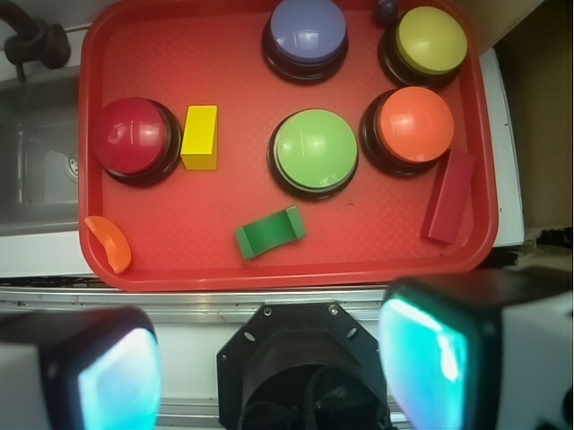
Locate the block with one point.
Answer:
(268,232)

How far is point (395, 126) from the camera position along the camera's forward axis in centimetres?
26.3

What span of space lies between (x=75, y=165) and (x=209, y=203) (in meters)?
0.146

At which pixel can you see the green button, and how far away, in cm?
(316, 150), 26.3 cm

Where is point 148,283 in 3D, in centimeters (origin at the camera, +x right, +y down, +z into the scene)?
(-11.6, 6.0, 27.4)

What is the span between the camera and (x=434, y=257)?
0.960 feet

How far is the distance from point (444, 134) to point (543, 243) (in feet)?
0.566

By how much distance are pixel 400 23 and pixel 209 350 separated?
0.363 meters

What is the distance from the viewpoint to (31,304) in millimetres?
283

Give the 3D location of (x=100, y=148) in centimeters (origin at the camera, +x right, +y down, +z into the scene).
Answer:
(-15.9, -6.6, 26.5)

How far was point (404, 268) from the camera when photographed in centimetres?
28.1

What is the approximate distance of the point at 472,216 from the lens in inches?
11.71

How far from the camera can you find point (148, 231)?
0.950ft

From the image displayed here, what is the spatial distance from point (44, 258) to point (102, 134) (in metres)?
0.143

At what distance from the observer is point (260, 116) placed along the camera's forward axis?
11.77 inches

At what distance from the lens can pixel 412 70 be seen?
27.7 cm
